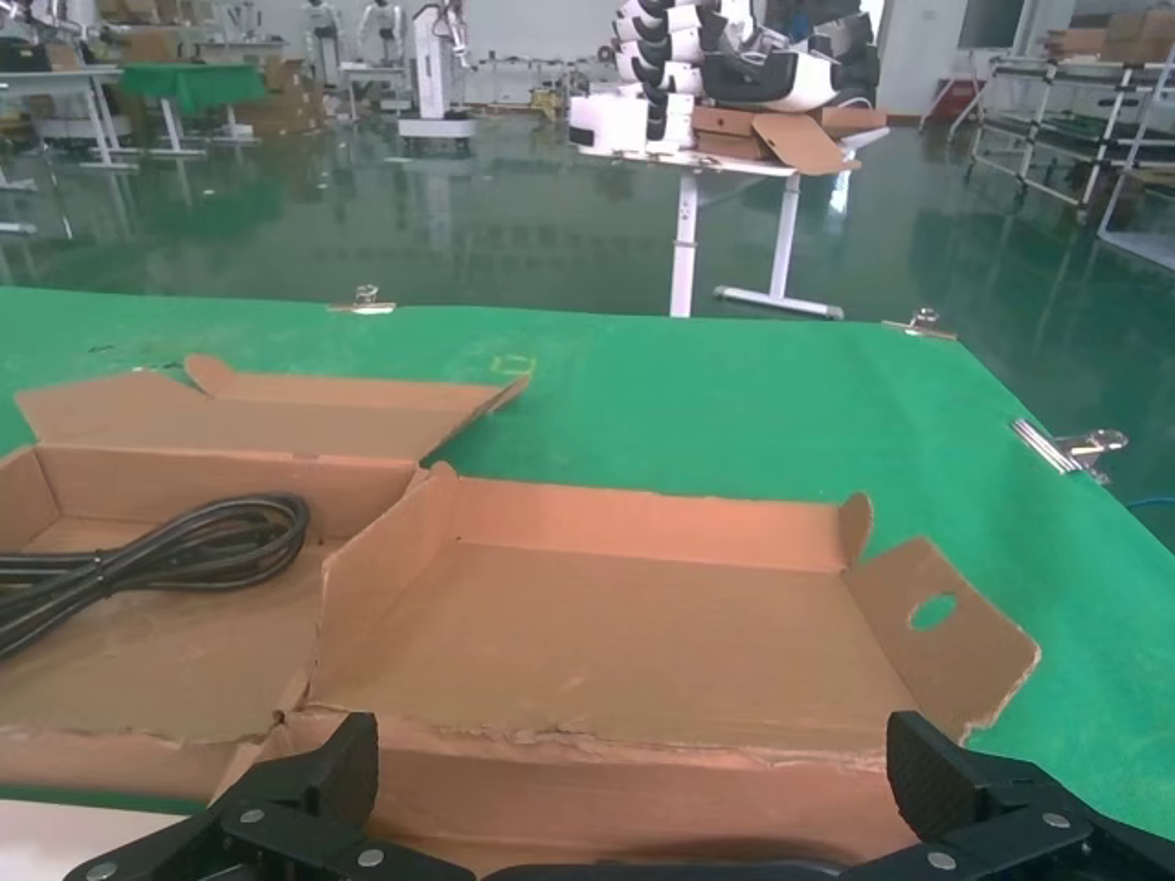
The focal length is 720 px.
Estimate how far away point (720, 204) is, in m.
3.618
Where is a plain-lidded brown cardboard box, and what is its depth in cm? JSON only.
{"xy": [601, 674], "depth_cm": 29.8}
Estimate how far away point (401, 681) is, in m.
0.284
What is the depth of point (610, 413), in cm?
55.6
